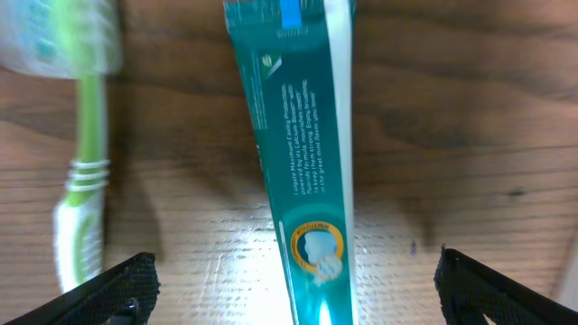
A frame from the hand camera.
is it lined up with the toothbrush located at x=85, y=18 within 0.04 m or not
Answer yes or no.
No
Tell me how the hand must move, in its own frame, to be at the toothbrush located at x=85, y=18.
0.047 m left / 0.073 m up / 0.005 m forward
